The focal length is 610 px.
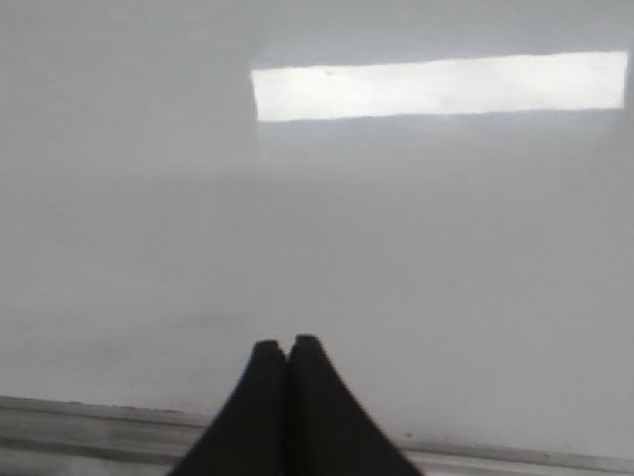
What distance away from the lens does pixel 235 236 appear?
0.224 m

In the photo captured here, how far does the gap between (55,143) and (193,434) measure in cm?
11.8

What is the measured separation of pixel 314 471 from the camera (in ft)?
0.245

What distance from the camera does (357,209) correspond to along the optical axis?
0.222m

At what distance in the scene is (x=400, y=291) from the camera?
223 mm

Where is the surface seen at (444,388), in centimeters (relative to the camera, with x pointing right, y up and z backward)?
(4.6, -5.4, -22.7)

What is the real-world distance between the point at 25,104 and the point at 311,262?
0.398 ft

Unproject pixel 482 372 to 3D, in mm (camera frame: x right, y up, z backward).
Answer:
(59, -48, -224)

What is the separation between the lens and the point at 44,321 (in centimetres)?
22.5

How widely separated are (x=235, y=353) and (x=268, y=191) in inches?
2.45

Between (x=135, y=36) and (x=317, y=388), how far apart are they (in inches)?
6.84

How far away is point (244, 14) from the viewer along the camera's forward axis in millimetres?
222

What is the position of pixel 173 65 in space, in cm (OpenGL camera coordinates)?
(-5.3, 6.4, -22.3)

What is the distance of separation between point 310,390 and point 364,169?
0.138m

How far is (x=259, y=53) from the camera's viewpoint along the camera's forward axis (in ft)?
0.732

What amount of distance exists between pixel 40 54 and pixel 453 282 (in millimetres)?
173

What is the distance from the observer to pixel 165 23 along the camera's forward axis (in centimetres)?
22.2

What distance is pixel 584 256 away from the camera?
8.59 inches
